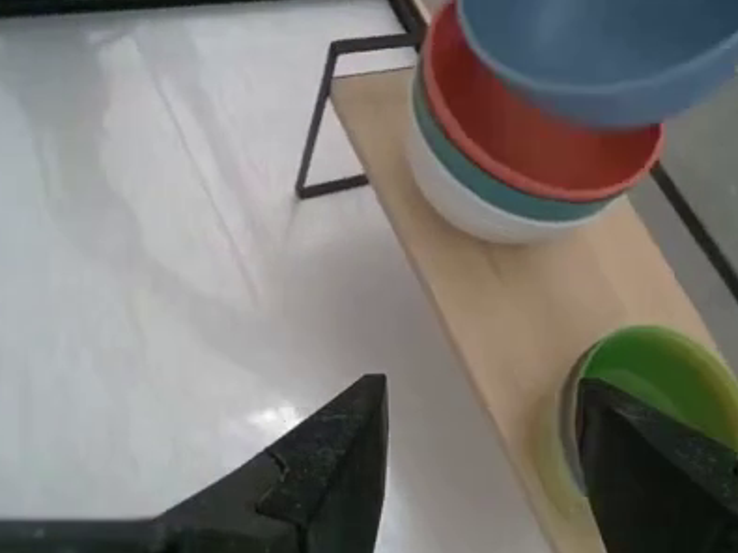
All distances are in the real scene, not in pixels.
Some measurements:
how far between the spot at column 468, row 141 and the spot at column 374, row 275
A rough figure will do. Answer: About 25 cm
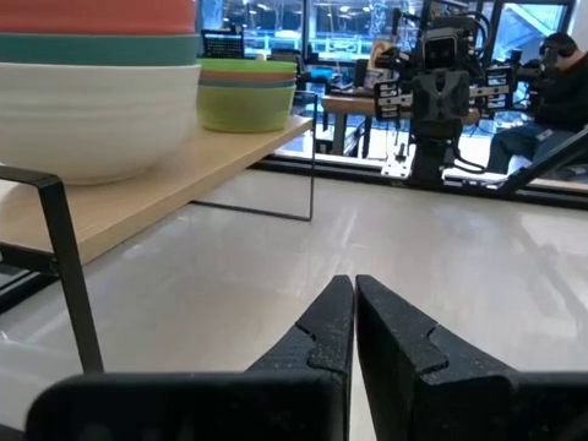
how far between the spot at column 263, row 203 and the spot at column 554, row 327
A rough figure will do. Answer: About 45 cm
